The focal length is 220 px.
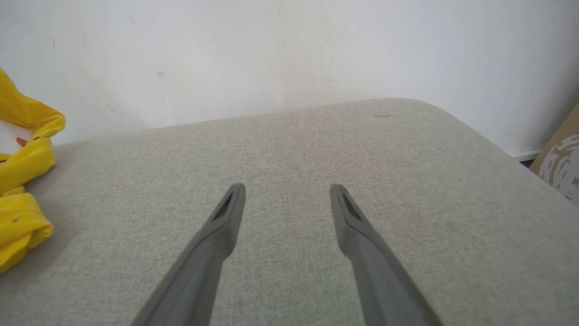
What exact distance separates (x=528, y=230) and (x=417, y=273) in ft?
0.312

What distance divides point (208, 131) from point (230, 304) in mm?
217

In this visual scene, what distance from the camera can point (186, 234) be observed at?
154 millimetres

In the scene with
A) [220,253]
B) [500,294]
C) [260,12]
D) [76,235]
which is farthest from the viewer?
[260,12]

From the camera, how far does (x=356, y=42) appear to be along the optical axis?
378mm

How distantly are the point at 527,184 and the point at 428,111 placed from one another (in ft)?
0.464

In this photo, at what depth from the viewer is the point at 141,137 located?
0.292m

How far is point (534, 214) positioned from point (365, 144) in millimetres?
139

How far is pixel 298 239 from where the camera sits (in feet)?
0.478

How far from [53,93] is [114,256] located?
1.424 feet

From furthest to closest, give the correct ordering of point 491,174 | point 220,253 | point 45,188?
point 45,188 > point 491,174 > point 220,253

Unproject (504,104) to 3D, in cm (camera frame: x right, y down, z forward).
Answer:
(49.2, -13.0, 48.2)

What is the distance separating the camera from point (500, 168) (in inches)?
7.66

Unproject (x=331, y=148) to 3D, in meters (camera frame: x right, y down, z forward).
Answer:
(0.045, -0.014, 0.227)

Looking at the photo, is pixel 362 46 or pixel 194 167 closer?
pixel 194 167

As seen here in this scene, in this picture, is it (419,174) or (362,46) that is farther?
(362,46)

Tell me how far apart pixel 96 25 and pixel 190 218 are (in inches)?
14.71

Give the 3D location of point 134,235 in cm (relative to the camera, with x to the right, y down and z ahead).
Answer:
(-10.9, 5.3, 15.7)

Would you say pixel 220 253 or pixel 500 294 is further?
pixel 500 294

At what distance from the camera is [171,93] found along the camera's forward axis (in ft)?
1.332

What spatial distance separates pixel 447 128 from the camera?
0.253 meters

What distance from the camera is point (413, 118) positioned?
0.895ft

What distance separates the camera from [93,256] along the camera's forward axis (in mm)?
146
